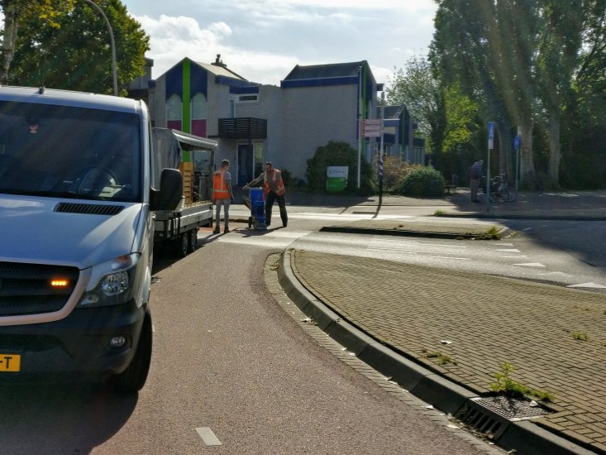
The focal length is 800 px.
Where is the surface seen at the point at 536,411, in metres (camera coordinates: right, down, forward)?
(1.49, 1.17, 5.22)

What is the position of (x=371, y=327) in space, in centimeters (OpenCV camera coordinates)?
(66, 97, 783)

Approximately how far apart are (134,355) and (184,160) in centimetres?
1060

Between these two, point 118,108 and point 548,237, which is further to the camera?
point 548,237

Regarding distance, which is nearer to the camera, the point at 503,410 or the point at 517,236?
the point at 503,410

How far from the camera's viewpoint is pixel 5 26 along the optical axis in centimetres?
2221

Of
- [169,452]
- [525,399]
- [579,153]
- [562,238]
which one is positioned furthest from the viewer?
[579,153]

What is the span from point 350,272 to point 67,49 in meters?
38.9

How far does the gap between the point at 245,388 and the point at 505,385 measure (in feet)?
6.13

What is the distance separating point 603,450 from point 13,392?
3796mm

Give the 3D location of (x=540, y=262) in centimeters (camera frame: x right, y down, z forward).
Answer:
(422, 63, 1455)

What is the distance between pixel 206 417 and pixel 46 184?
81.5 inches

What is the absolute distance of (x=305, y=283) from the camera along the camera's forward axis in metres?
10.8

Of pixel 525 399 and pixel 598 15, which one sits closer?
pixel 525 399

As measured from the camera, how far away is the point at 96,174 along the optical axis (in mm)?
5994

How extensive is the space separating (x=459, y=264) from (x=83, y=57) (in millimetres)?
37422

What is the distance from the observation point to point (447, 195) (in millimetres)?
40068

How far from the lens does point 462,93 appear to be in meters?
43.9

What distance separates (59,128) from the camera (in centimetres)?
619

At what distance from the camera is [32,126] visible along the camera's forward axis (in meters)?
6.14

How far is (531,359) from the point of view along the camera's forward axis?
6597 mm

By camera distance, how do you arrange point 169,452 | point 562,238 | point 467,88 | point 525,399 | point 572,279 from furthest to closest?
point 467,88 > point 562,238 > point 572,279 > point 525,399 > point 169,452

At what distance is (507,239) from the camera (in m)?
18.7
